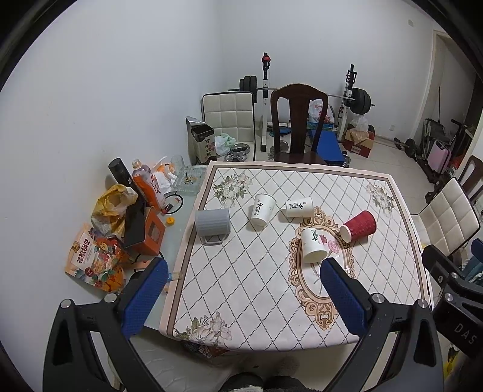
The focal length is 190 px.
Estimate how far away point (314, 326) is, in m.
0.395
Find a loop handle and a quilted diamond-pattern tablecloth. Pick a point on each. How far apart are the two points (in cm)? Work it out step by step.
Loop handle: pixel (215, 242), depth: about 58.4 cm
Quilted diamond-pattern tablecloth: pixel (260, 286), depth: about 48.7 cm
Difference in the image plane: about 17.6 cm
Depth difference = 58.4 - 48.7 = 9.7 cm
Straight-line distance = sqrt(difference in the image plane^2 + depth difference^2) = sqrt(17.6^2 + 9.7^2) = 20.1 cm
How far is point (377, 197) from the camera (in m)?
0.654
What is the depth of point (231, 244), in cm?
58.0
